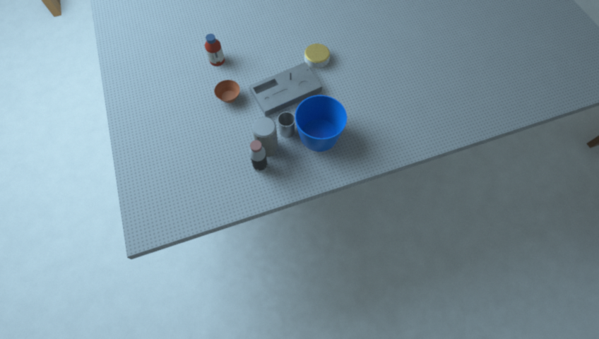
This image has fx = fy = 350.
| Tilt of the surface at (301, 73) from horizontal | 0 deg |
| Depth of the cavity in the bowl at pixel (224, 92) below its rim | 3 cm |
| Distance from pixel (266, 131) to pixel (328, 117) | 23 cm |
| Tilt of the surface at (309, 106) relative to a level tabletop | 82 deg |
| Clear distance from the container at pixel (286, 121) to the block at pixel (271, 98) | 6 cm |
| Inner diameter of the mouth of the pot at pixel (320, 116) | 14 cm |
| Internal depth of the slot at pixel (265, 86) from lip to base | 2 cm |
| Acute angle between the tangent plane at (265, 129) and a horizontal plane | 0 deg |
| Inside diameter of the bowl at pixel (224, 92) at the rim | 8 cm |
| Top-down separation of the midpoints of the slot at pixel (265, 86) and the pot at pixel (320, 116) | 24 cm |
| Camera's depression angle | 65 deg |
